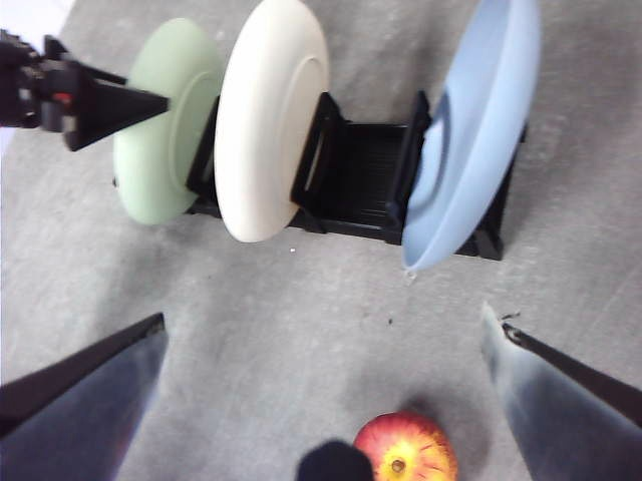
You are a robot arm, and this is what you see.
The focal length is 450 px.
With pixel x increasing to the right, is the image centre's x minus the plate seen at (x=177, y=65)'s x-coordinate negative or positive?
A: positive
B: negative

A

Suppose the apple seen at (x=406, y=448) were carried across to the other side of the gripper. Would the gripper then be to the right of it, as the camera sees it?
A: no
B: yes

B

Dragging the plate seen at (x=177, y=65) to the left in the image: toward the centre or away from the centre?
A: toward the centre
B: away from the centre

B

